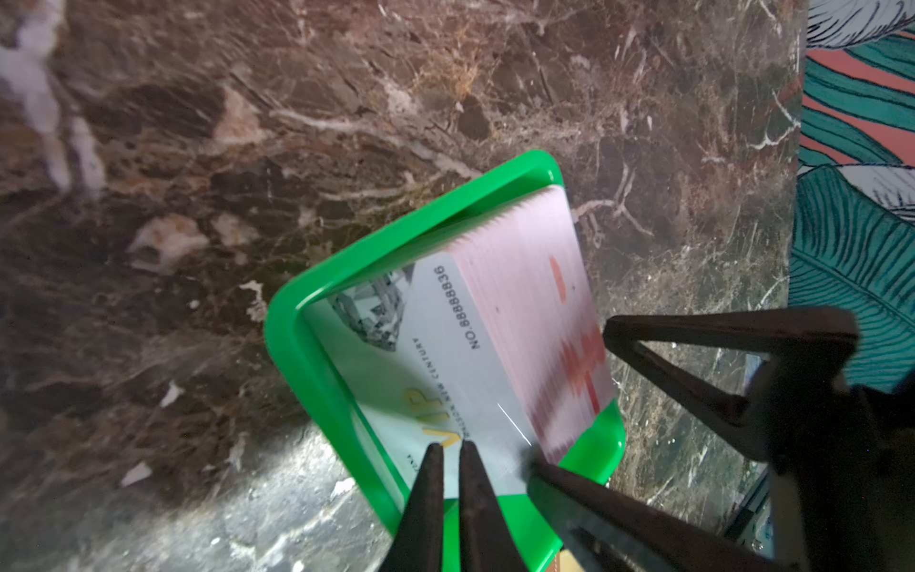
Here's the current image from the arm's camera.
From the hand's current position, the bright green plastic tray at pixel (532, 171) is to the right.
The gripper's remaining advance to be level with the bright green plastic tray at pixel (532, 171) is 4.2 centimeters.
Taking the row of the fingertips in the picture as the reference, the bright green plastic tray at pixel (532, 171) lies above it.
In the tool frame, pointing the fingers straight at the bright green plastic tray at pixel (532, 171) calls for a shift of 2.8 centimeters to the right and 7.0 centimeters up.
